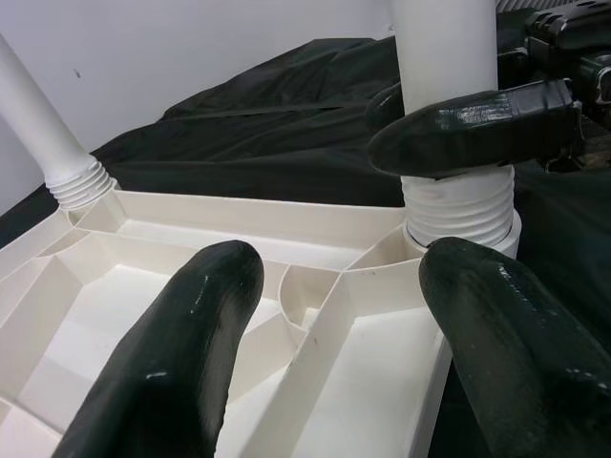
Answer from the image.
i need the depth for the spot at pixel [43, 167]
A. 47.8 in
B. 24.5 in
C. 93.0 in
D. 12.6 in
D
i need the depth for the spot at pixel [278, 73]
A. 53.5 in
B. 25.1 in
B
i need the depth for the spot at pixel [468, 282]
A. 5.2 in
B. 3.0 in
B
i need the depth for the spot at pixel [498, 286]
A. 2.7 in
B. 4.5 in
A
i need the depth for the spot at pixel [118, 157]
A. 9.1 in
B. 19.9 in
B
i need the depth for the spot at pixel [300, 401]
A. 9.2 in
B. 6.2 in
B
